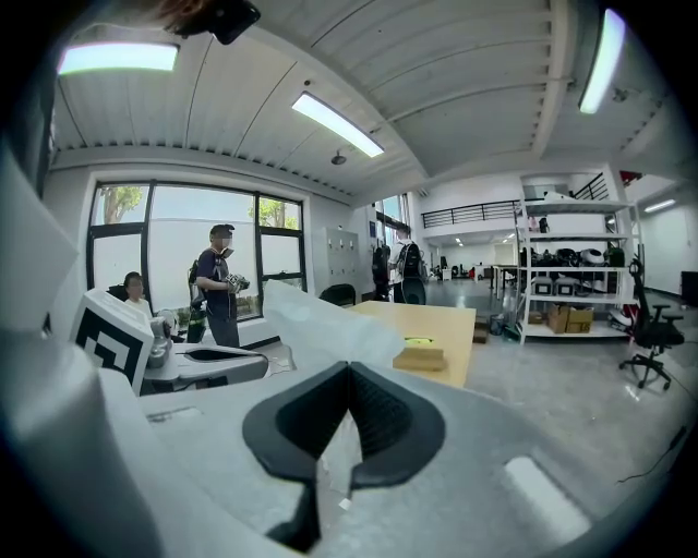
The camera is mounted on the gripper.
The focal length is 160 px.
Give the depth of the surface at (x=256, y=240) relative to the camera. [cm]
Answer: 239 centimetres
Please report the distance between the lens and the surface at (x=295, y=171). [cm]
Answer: 235 centimetres
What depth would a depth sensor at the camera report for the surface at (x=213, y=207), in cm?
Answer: 188 centimetres
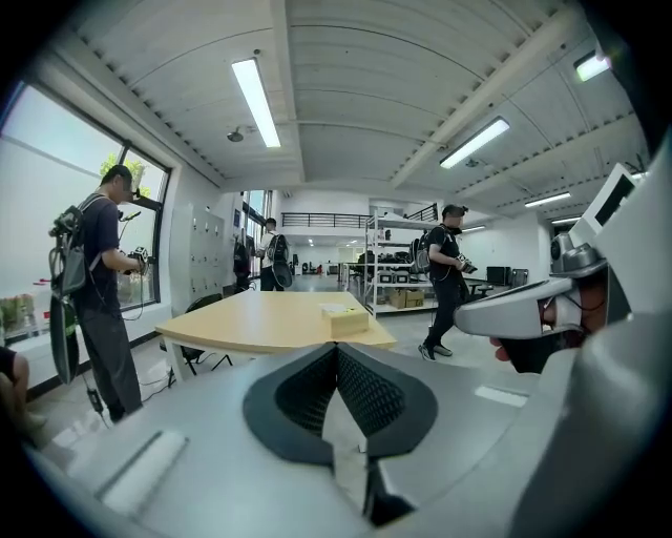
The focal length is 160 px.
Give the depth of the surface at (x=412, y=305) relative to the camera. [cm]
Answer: 269 centimetres
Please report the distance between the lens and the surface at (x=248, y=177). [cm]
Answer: 273 centimetres
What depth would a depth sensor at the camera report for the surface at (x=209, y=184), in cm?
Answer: 233 centimetres
